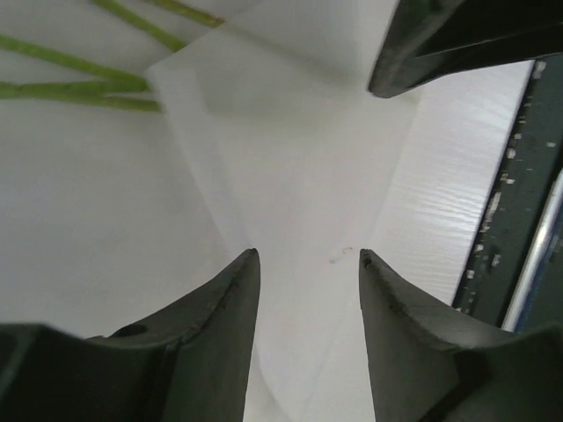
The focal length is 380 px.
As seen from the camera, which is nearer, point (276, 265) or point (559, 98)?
point (276, 265)

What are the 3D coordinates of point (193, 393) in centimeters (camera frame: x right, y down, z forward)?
(-1.5, 3.2, 6.6)

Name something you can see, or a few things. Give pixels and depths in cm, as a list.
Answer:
- paper (288, 167): 18.9 cm

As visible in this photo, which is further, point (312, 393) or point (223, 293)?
point (312, 393)

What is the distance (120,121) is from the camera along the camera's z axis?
165mm

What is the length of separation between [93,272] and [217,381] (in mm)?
117

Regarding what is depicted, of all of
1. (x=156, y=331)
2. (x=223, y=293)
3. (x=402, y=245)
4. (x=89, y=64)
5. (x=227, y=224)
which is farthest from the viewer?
(x=402, y=245)

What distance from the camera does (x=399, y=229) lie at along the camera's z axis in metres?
0.215

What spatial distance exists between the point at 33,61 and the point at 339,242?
15.7 centimetres

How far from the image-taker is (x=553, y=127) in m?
0.228

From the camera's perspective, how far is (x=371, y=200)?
0.676 ft

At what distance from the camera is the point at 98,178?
0.549 feet

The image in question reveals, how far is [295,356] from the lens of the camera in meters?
0.215

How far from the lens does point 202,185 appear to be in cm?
18.0

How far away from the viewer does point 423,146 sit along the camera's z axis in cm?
20.8

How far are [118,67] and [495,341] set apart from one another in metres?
0.164

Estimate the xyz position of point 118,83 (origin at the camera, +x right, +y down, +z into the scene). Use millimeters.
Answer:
(-67, -53, 161)
